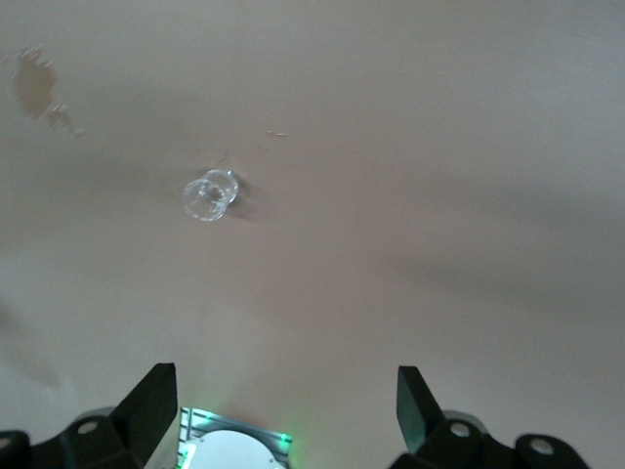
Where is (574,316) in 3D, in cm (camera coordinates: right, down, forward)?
(33.0, 10.2, 47.6)

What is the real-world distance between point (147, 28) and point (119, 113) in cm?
10.4

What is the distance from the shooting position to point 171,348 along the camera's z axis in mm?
594

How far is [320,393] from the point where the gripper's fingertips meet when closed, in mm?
466

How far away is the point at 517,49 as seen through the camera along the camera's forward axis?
1.203ft

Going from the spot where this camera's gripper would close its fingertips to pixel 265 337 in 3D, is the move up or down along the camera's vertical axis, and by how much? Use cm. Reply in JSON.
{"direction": "down", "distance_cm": 9.0}

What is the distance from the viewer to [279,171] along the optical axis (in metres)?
0.451

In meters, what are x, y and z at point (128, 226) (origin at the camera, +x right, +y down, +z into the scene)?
(-0.254, -0.013, 0.513)

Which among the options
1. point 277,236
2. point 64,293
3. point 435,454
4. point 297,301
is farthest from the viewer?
point 64,293

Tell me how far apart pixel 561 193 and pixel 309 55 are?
1.033ft

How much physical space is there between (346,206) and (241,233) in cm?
14.1

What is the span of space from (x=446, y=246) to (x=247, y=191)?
254 mm

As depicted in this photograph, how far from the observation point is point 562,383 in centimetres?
52.0

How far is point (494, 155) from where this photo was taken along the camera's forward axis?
41.0 cm

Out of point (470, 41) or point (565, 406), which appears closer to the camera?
point (470, 41)

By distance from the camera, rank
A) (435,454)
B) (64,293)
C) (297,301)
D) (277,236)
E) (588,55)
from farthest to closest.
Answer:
(64,293) → (297,301) → (277,236) → (588,55) → (435,454)

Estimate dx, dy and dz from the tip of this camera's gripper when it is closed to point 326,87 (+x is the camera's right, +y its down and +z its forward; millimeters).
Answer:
(23, -219, 241)

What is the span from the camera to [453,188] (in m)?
0.431

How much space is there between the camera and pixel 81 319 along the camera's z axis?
0.596 metres

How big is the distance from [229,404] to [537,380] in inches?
18.56

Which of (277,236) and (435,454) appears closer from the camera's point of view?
(435,454)

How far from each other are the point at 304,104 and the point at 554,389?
51.3 cm

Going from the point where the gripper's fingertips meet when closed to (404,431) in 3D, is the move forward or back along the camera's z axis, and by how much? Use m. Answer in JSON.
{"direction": "back", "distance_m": 0.026}

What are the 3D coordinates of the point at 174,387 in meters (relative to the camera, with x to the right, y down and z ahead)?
(-0.056, 0.060, 0.149)

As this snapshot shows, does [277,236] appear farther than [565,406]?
No

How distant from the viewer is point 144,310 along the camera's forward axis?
569 mm

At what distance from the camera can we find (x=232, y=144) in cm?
44.5
